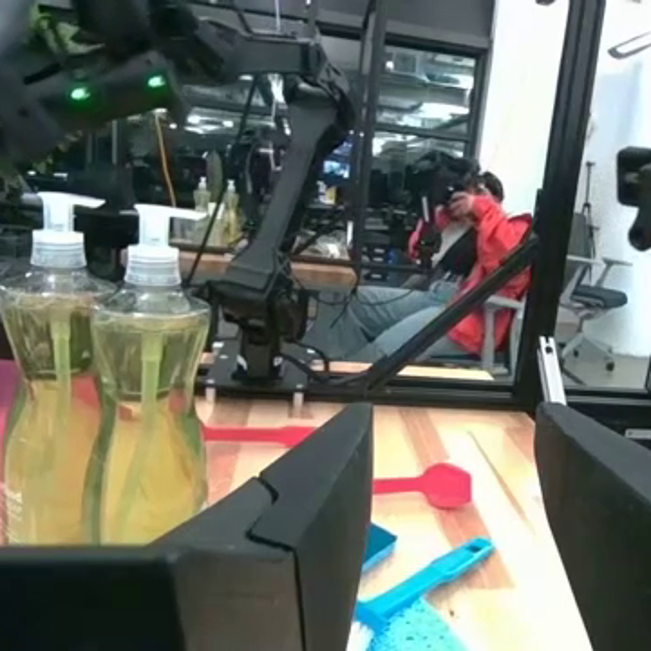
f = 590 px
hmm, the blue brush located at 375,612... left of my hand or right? Left, no doubt.
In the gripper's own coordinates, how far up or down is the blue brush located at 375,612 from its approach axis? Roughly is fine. That's 0.22 metres down, gripper frame.
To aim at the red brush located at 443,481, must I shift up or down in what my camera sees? Move the hand down.
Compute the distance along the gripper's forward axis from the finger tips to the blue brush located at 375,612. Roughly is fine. 0.17 metres along the approach axis.
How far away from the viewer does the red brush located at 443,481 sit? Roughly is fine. Estimated at 0.53 metres.
